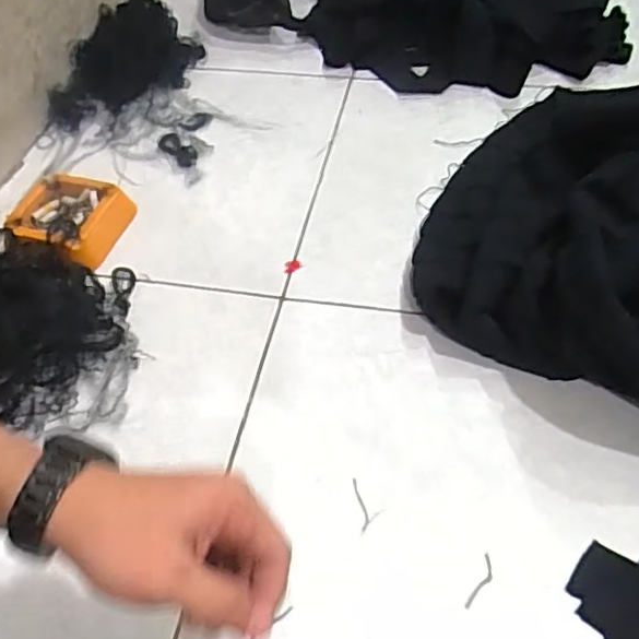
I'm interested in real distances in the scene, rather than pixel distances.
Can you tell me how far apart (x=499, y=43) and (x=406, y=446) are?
0.57 meters

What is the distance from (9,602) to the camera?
0.46 m

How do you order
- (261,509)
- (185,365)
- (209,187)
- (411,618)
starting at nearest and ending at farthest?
1. (261,509)
2. (411,618)
3. (185,365)
4. (209,187)

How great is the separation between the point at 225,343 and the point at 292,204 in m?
0.20

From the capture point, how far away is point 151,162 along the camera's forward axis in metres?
0.77

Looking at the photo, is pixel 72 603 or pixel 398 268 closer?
pixel 72 603

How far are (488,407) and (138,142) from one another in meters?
0.53

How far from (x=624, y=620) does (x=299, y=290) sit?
38.0cm

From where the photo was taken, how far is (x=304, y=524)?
1.596 feet

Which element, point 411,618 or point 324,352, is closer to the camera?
point 411,618

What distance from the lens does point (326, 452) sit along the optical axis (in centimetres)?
52.6

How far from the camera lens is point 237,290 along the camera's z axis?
25.48 inches

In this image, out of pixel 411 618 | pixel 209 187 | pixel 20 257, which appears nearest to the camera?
pixel 411 618

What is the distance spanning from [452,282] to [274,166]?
272 mm

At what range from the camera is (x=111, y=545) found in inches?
11.55

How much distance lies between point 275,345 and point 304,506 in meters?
0.16

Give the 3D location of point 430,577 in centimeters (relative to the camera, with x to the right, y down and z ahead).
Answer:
(7.9, 18.3, 46.0)

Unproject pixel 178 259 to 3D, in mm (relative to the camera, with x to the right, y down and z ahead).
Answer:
(-148, -63, 673)

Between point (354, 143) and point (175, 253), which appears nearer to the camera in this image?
point (175, 253)

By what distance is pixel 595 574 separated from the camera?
453 mm

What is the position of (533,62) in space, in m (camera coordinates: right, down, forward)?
(0.270, -0.324, 0.822)

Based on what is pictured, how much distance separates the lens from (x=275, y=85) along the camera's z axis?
861 mm

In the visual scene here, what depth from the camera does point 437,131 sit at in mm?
767
